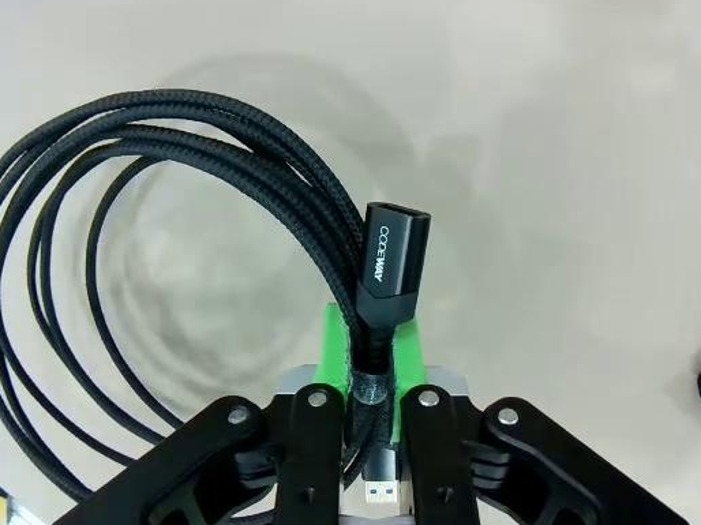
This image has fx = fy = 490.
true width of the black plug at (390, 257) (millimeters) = 16
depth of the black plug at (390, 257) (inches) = 5.1
